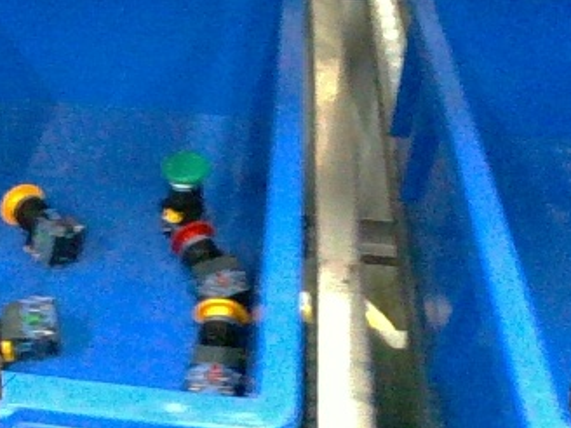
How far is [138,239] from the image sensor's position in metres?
0.583

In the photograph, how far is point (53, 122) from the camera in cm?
71.0

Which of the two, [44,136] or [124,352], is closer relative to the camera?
[124,352]

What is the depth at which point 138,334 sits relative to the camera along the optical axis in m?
0.503

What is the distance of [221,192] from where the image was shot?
642 mm

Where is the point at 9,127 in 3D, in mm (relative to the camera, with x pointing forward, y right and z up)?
(694, -285, 89)

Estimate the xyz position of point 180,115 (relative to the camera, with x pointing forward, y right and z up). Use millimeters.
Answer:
(737, -113, 105)

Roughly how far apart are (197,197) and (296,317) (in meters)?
0.249

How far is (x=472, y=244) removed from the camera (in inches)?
15.85

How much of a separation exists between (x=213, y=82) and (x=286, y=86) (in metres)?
0.211

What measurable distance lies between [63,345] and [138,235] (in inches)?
5.14

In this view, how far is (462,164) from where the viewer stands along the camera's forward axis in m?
0.446

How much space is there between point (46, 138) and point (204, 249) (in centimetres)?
24.9

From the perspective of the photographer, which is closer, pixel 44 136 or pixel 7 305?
pixel 7 305

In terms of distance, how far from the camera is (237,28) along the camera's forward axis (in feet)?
2.249

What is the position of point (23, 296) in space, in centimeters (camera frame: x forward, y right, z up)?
(51.7, -20.1, -6.4)

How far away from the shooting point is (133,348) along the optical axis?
492mm

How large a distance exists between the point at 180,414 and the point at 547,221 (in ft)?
1.546

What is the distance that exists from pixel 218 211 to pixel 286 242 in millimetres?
231

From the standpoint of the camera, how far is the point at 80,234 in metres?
0.556
